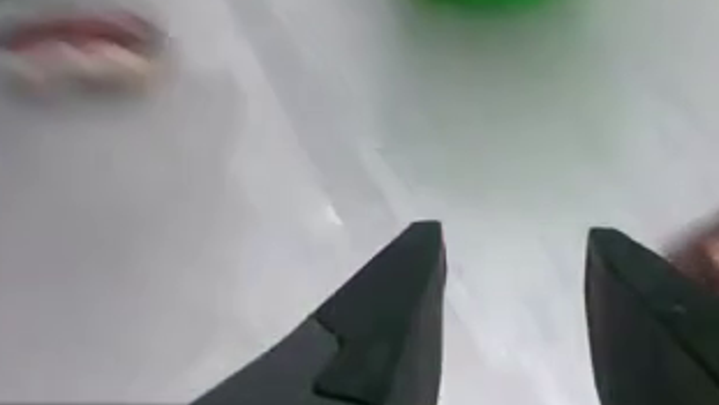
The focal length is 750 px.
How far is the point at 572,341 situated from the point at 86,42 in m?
0.289

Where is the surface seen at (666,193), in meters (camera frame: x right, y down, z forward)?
(0.125, -0.003, 0.296)

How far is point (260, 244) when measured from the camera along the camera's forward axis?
315 millimetres

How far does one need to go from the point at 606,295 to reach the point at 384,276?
0.029 m

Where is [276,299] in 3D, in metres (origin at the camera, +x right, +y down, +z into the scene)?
(-0.030, 0.036, 0.297)

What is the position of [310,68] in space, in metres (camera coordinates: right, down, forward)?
(-0.024, -0.068, 0.380)

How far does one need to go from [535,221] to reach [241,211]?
12.3 cm

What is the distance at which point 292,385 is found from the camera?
0.210ft

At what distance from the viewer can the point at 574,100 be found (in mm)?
337

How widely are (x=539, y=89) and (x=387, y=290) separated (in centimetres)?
28.1

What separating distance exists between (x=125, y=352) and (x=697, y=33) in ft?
0.960

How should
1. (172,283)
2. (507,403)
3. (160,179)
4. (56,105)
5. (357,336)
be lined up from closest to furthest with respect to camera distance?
1. (357,336)
2. (507,403)
3. (172,283)
4. (160,179)
5. (56,105)

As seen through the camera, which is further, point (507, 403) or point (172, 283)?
point (172, 283)

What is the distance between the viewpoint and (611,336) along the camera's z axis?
0.300 ft

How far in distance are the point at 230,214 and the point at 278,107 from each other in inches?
2.52

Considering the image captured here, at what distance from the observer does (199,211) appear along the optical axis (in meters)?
0.332

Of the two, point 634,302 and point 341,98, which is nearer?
point 634,302

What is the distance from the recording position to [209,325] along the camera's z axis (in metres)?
0.296

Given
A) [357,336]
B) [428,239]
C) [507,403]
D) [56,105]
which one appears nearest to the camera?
[357,336]

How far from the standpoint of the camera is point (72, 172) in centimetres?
36.0

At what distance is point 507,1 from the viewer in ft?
1.261

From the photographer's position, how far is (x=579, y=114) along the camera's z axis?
12.99 inches
